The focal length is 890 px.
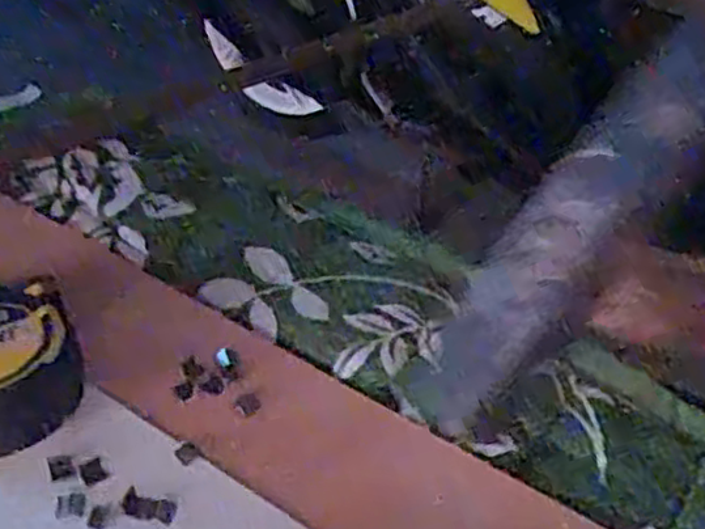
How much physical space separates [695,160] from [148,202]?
27.5 cm

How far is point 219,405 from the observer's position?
37.5cm

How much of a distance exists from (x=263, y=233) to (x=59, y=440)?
155mm

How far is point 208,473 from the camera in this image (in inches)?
13.60

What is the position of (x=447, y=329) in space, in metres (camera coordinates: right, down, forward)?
(0.045, 0.030, 0.417)

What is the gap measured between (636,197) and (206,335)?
8.51 inches

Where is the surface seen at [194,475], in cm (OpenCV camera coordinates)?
(-6.2, 8.3, 34.4)

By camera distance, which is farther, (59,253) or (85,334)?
(59,253)

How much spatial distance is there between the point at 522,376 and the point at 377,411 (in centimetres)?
7.2

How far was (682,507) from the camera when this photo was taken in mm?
349

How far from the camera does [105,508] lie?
12.92 inches

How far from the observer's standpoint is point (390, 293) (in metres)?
0.428

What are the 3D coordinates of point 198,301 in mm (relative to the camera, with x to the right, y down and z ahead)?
(-74, 18, 422)

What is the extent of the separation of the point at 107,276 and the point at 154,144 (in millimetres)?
120

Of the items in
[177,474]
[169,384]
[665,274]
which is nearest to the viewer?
[177,474]

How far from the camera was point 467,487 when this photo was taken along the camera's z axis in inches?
13.93

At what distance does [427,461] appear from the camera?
36.2 cm

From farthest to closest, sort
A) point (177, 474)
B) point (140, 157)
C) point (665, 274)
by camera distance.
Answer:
point (140, 157)
point (665, 274)
point (177, 474)

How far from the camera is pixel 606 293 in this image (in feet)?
1.412

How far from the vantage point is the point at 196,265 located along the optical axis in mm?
437

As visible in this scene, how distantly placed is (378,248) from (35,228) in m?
0.178

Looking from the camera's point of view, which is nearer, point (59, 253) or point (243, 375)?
point (243, 375)
